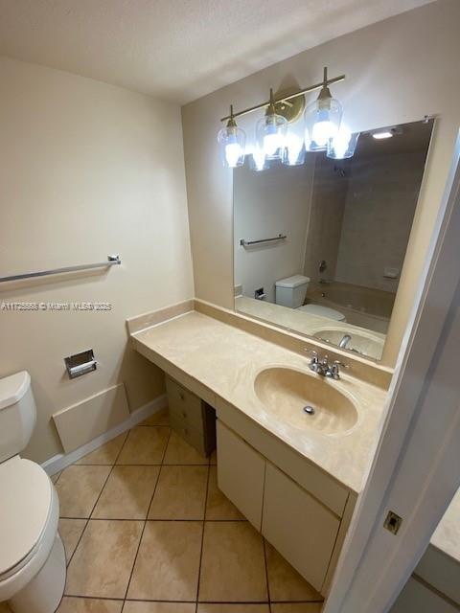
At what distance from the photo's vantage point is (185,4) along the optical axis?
0.78 metres

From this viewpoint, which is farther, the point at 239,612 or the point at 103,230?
the point at 103,230

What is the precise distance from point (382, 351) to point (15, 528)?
1581 mm

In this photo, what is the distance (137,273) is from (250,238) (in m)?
0.74

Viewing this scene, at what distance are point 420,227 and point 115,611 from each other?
193 centimetres

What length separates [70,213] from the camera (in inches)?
51.4

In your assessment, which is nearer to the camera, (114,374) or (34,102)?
(34,102)

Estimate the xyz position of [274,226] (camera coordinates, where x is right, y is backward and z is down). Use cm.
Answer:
(26, -148, -46)

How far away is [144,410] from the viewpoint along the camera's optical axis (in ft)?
6.45

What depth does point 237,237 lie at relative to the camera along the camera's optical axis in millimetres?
1551

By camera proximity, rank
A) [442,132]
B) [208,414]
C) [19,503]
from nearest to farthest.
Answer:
[442,132], [19,503], [208,414]

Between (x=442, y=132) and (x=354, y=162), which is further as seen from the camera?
(x=354, y=162)

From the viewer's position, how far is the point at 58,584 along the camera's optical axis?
3.55 feet

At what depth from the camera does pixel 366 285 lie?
1167mm

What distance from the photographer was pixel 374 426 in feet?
3.13

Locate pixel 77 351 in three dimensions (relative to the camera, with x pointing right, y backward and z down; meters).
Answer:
(-0.90, -1.51, 0.26)

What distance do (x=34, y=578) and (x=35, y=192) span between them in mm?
1560

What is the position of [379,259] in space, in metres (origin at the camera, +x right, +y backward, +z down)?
(0.63, -1.10, -0.20)

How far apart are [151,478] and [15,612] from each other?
2.27 feet

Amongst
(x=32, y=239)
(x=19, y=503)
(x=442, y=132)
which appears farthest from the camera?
(x=32, y=239)

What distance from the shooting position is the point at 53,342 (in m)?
1.41

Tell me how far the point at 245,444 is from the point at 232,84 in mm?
1691

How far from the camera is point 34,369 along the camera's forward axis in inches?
54.0
